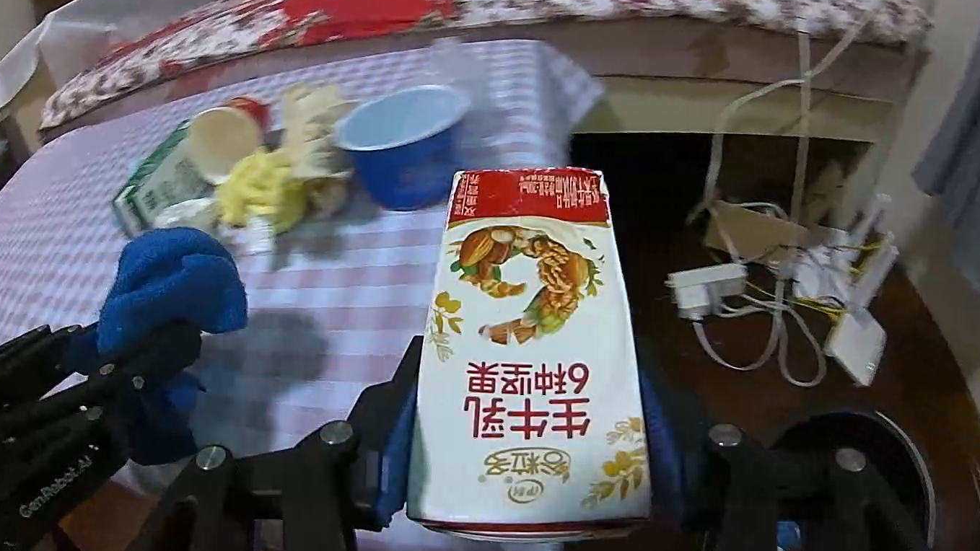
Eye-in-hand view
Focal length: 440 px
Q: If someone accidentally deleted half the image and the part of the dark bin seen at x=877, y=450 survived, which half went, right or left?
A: Left
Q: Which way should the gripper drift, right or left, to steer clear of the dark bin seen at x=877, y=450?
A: Left
